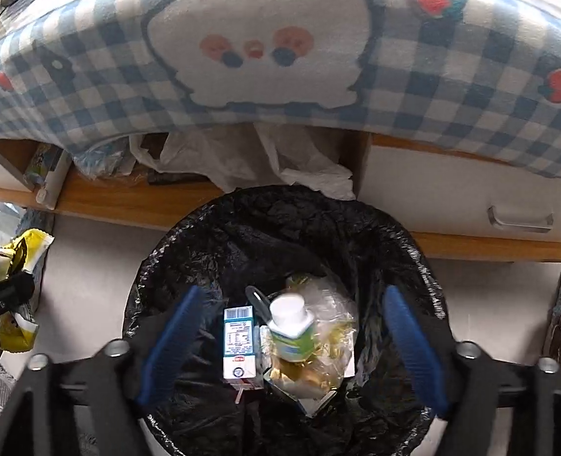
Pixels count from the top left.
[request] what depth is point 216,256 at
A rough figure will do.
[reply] 31 centimetres
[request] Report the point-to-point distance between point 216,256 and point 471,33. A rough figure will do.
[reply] 29 centimetres
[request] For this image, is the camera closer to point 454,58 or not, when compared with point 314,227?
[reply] Yep
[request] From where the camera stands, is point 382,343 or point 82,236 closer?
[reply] Point 382,343
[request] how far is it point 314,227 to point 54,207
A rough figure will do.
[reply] 44 centimetres
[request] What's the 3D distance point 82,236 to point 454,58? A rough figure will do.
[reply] 70 centimetres
